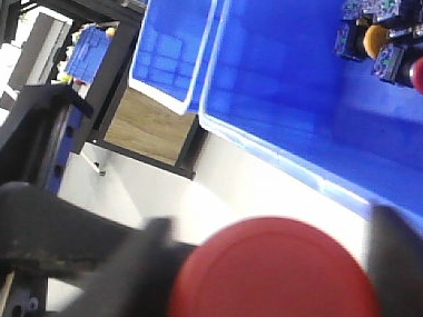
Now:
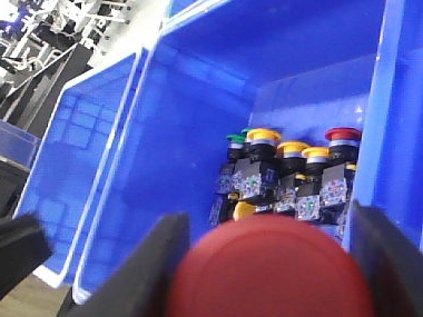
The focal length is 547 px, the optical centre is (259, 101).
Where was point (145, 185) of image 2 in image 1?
[264, 11]
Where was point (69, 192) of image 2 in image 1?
[185, 28]
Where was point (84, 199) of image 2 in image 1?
[200, 33]
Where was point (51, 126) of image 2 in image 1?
out of view
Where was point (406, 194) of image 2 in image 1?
out of view
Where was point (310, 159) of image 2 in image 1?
out of view
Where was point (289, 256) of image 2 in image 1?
moved
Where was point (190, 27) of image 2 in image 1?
out of view
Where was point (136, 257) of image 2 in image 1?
on the gripper
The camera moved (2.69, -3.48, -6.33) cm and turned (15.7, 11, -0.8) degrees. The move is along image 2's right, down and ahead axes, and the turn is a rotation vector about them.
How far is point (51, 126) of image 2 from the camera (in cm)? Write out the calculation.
In image 1: out of view, so can't triangulate
Depth by eye ≈ 104.7 cm
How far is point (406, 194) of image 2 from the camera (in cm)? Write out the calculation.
In image 1: out of view, so can't triangulate
Depth by eye ≈ 29.5 cm
